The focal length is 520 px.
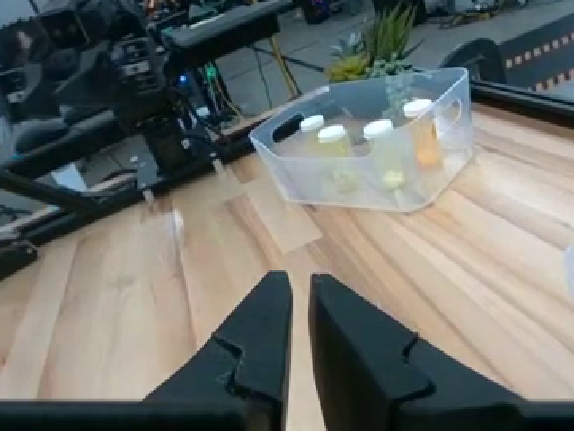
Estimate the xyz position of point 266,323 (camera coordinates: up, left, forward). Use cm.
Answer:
(-1.7, 0.3, 7.9)

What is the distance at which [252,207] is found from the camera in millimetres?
580

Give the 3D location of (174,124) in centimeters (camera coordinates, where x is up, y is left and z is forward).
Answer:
(12.8, 16.0, 71.8)

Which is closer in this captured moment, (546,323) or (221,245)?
(546,323)

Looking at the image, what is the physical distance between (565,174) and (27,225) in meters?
0.685

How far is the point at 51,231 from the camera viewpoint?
0.713m

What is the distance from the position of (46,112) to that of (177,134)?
0.207 m

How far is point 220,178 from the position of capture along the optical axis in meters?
0.699

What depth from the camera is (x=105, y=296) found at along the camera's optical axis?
51.5cm

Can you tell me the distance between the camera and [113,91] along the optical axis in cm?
53.9

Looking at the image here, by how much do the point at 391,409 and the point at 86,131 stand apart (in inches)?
44.35

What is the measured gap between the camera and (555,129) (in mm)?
500

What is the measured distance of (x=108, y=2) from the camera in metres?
0.585

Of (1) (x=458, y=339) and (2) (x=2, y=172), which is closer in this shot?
(1) (x=458, y=339)

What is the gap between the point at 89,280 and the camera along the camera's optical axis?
1.835 ft

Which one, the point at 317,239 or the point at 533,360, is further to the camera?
the point at 317,239

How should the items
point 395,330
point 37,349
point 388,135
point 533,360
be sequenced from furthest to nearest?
point 37,349, point 388,135, point 533,360, point 395,330

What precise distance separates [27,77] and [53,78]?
3.4 centimetres

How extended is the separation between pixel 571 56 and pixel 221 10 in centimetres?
218.3

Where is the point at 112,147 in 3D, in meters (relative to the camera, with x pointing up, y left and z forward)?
(0.151, 0.387, 1.114)

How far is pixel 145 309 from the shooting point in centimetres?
46.6

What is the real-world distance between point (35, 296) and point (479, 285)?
47.4cm

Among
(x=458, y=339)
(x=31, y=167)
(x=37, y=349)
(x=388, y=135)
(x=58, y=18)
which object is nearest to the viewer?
(x=458, y=339)
